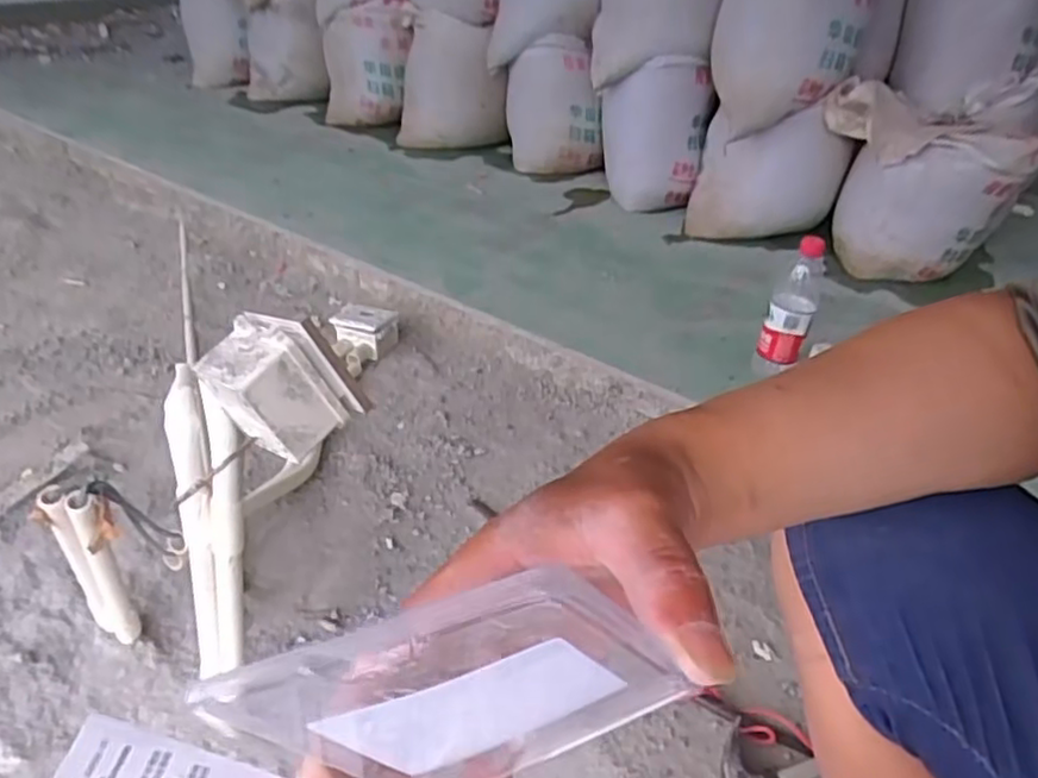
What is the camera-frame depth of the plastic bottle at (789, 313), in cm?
115.8
